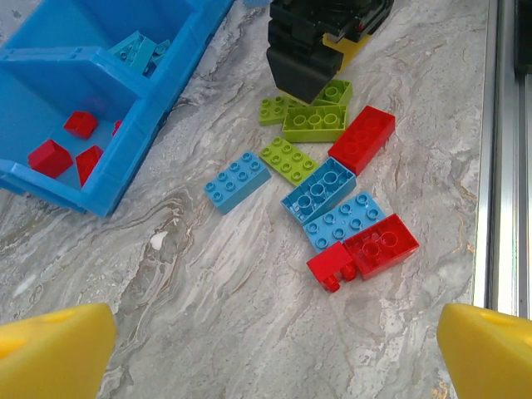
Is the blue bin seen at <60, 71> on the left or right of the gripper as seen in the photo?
left
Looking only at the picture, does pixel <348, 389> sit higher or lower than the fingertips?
Lower.
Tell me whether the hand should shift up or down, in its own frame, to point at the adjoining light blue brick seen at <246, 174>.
down
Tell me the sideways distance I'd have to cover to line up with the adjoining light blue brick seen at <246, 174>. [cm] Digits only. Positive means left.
+2.8
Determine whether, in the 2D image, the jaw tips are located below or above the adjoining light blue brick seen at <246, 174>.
Below.
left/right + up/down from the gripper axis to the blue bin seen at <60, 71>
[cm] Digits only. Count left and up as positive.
[+25.8, +4.5]
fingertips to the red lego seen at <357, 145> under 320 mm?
Yes.
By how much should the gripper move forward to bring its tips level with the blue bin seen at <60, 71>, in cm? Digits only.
34.5
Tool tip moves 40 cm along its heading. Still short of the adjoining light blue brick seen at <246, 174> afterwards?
No.
